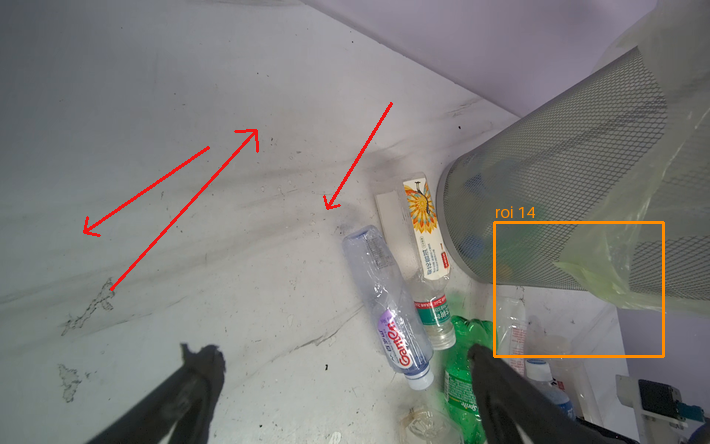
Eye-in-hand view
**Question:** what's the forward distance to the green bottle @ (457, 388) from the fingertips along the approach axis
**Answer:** 125 mm

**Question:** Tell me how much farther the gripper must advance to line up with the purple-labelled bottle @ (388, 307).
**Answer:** 143 mm

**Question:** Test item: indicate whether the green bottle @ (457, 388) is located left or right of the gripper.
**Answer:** right

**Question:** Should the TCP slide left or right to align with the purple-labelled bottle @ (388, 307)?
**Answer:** right

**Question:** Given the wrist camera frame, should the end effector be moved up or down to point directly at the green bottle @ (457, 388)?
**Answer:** down

